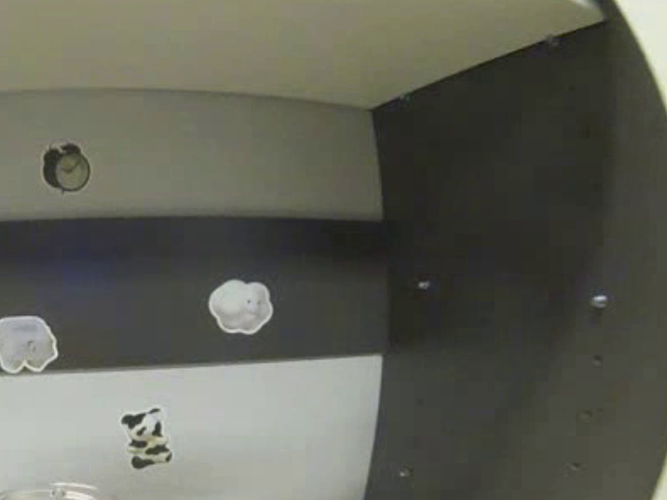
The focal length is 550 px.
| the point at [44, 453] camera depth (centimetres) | 31 |
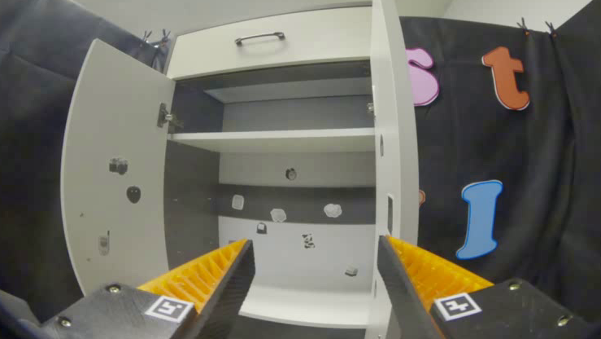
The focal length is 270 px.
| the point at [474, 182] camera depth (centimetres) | 67 |
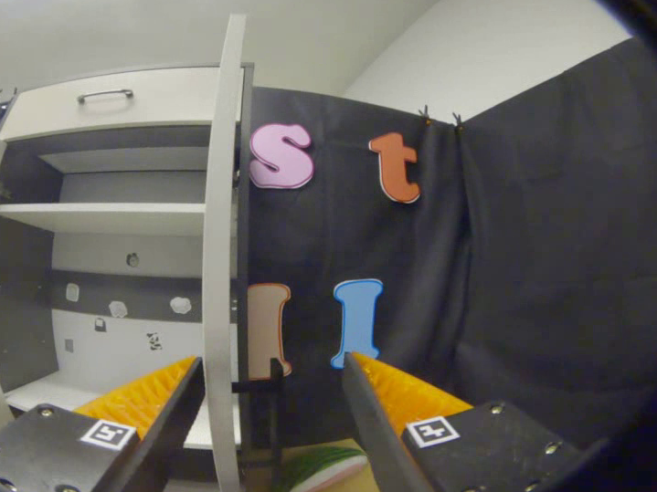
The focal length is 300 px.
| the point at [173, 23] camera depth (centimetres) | 105 |
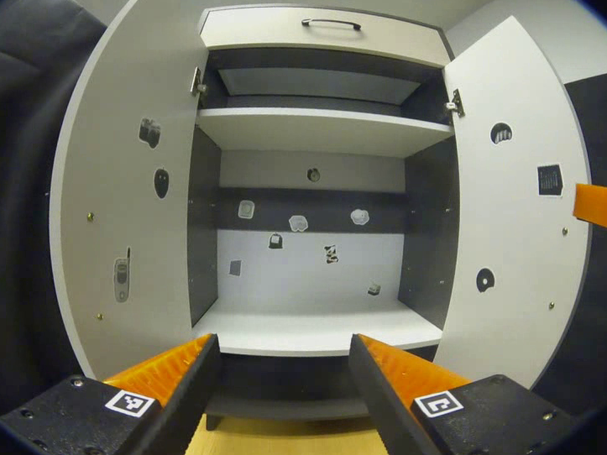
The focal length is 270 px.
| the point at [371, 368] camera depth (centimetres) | 11 |
